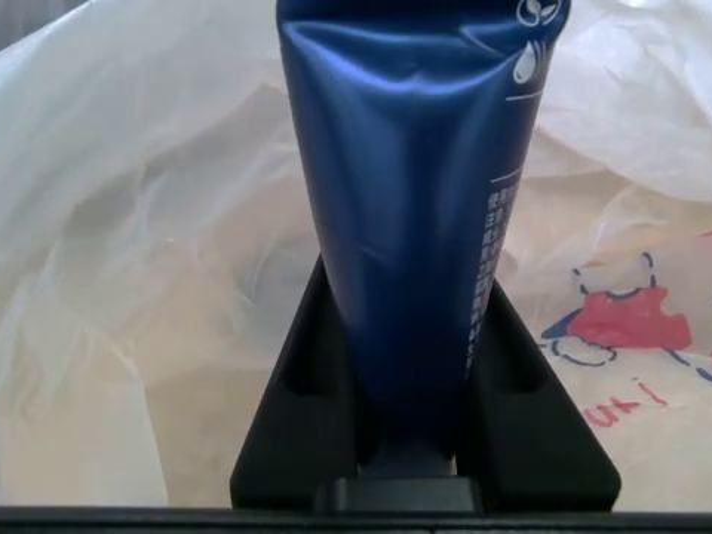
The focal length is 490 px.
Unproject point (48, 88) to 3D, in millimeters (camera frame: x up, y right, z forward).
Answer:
(36, -62, 99)

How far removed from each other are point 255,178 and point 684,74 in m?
0.167

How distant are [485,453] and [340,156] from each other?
0.046 meters

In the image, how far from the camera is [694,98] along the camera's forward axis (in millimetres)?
185

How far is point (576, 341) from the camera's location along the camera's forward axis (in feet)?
0.675

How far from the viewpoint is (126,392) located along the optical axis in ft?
0.483

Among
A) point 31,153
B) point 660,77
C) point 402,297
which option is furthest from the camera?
point 660,77

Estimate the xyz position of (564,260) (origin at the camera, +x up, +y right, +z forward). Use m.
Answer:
(0.003, 0.101, 0.234)

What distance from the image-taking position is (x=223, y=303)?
0.183 meters

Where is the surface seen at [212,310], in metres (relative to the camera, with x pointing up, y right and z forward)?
(-0.016, -0.052, 0.180)

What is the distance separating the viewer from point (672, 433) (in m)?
0.162

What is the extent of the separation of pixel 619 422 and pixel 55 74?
7.54 inches

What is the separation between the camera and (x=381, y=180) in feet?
0.179

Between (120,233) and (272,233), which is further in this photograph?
(272,233)

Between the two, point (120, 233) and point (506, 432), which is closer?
point (506, 432)

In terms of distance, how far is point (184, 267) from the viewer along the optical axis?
17.2 cm

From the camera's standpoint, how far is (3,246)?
100 mm

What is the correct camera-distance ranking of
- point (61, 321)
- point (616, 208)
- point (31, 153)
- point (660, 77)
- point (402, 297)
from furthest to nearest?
1. point (616, 208)
2. point (660, 77)
3. point (61, 321)
4. point (31, 153)
5. point (402, 297)

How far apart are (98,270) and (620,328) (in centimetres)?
19.9

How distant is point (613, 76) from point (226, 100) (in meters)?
0.148

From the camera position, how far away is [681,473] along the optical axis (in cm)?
14.9

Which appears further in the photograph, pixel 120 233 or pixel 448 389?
pixel 120 233

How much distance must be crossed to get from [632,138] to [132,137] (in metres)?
0.185
